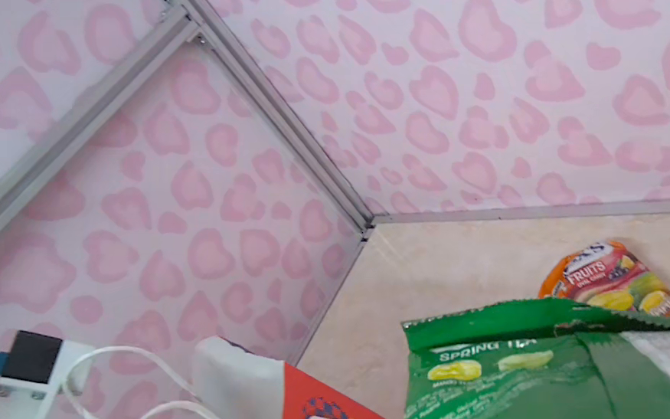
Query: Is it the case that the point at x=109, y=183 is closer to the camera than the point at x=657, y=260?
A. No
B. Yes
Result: A
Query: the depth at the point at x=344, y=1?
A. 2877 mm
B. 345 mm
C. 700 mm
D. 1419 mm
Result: C
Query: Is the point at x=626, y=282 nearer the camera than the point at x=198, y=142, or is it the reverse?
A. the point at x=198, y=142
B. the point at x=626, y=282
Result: B
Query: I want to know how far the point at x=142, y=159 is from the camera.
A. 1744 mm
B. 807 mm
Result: B
